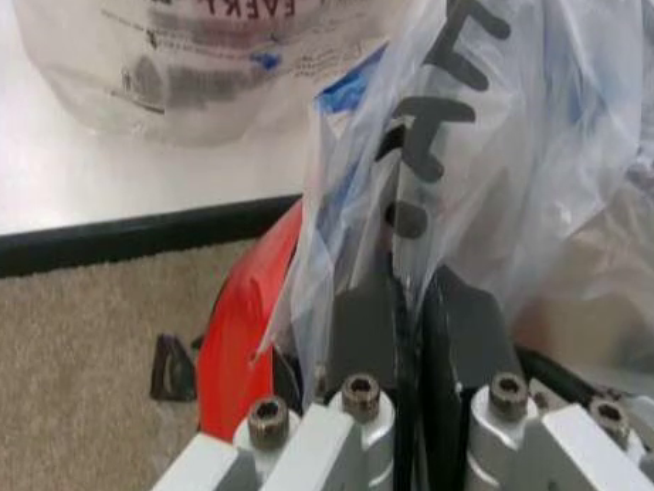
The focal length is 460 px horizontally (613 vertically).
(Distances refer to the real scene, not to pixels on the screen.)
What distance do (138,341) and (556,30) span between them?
18.96 inches

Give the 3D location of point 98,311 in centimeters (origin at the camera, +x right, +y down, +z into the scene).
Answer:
(-24.8, 5.5, 52.3)

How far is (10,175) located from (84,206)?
66 millimetres

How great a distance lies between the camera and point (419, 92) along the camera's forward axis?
0.420 feet

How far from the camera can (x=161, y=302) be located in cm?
53.9

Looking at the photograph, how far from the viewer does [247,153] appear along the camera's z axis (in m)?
0.50

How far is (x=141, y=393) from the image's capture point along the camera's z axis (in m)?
0.50

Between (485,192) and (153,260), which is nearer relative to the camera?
(485,192)

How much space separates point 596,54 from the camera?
0.16 meters

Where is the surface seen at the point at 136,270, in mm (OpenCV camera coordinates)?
(-217, 22, 549)

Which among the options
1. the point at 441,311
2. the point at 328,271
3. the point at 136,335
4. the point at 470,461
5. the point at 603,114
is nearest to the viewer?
the point at 470,461

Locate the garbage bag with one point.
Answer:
(553, 193)

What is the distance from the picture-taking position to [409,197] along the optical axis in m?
0.12

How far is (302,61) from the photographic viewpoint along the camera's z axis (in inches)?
15.35

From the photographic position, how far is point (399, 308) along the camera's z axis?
0.11 m

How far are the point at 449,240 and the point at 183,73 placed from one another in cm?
27.4

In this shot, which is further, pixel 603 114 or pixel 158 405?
pixel 158 405

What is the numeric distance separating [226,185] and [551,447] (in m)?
0.48
